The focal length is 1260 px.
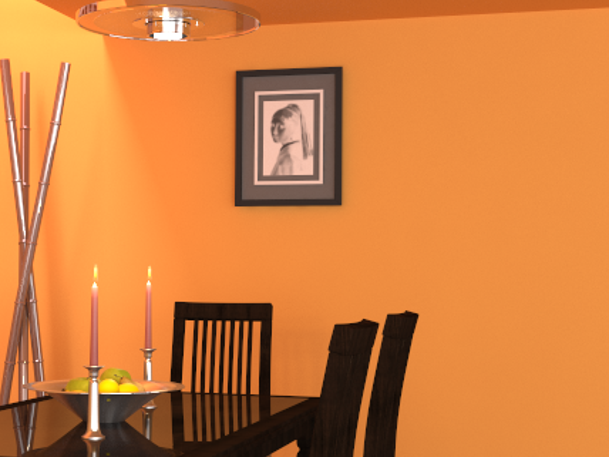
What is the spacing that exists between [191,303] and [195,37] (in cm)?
81

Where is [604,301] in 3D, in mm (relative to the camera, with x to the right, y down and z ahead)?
(920, 225, 3983)

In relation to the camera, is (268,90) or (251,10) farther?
(268,90)

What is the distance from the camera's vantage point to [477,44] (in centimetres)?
409

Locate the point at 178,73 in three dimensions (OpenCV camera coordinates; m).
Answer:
(-0.43, -0.53, 4.31)

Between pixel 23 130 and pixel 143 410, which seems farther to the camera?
pixel 23 130

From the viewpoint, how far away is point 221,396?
3133 mm

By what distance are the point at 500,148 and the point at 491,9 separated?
0.44 metres

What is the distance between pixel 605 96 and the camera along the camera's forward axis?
13.1ft

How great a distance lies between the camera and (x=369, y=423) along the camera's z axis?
105 inches

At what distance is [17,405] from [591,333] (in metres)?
1.91

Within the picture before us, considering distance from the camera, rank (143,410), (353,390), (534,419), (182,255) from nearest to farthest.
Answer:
1. (353,390)
2. (143,410)
3. (534,419)
4. (182,255)

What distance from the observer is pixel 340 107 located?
416cm

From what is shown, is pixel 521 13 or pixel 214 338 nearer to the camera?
pixel 214 338

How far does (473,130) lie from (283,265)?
2.47ft

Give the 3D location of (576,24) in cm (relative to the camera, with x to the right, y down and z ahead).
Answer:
(84, -63, 403)

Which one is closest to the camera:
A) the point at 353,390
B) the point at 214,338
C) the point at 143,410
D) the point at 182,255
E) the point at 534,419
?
the point at 353,390

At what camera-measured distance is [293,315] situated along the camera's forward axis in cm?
419

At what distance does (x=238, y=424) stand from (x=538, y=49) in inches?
78.0

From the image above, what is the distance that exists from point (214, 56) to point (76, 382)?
77.4 inches

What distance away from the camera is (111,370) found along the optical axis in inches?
104

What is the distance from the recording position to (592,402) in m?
3.98

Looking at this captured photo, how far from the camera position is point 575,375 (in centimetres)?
399
